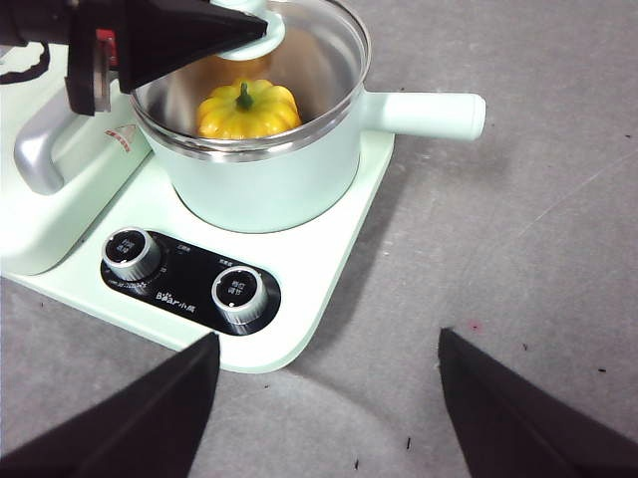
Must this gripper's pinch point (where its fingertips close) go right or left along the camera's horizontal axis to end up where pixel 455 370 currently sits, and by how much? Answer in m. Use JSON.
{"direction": "right", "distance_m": 0.029}

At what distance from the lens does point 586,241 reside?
0.378 metres

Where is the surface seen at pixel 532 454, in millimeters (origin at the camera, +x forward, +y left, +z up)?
(74, -34, -36)

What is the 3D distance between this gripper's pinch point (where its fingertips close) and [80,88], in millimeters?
191

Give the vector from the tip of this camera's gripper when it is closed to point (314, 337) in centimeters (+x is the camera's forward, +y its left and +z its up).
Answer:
(22.2, 1.1, -4.7)

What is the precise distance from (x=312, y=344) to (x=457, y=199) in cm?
18.6

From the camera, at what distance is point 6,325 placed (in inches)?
14.32

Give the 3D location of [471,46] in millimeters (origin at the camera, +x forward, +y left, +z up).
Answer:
(524, -167, 222)

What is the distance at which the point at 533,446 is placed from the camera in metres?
0.074

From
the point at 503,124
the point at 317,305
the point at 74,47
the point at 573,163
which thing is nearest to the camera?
the point at 74,47

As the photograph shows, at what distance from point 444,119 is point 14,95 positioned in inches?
13.83

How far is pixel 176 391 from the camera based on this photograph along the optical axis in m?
0.094

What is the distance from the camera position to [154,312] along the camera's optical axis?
0.303 m

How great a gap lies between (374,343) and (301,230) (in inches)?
4.01

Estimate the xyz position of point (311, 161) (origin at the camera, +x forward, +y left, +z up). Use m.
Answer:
(0.286, 0.010, 0.048)

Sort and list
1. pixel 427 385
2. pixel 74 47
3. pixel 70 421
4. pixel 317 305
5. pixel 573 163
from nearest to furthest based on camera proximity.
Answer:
pixel 70 421 < pixel 74 47 < pixel 317 305 < pixel 427 385 < pixel 573 163

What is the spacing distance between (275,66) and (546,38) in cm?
35.4

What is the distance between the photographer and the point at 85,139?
33.5 centimetres

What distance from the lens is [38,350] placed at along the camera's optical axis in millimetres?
351

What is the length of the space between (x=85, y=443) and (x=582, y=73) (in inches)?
22.21

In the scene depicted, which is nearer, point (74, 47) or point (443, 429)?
point (74, 47)

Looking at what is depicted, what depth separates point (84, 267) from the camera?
1.059 ft

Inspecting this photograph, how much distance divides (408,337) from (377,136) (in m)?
0.165

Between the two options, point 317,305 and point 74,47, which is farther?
point 317,305

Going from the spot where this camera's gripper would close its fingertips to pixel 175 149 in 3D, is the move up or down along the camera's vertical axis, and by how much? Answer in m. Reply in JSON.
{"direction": "up", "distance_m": 0.083}

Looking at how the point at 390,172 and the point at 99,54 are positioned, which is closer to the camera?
the point at 99,54

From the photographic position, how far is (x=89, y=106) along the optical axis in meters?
0.230
